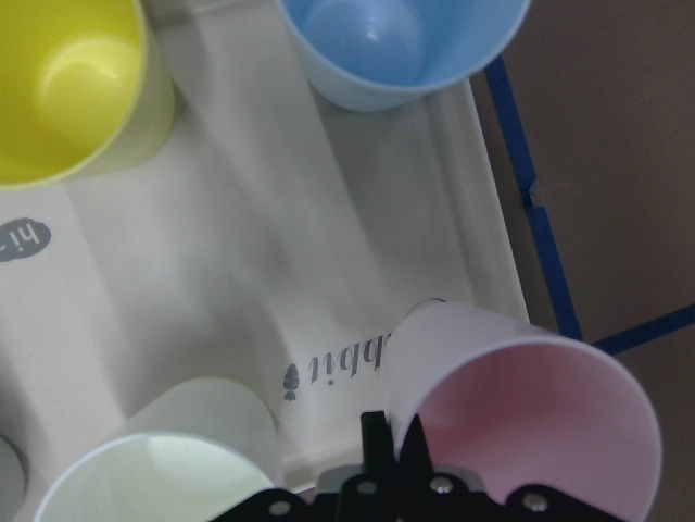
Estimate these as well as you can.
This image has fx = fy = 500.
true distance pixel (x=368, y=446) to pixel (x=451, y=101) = 158 mm
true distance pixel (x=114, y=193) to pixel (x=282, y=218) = 72 mm
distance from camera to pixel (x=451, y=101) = 227 mm
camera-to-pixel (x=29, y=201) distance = 209 mm
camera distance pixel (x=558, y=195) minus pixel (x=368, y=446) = 108 mm
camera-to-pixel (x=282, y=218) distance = 224 mm
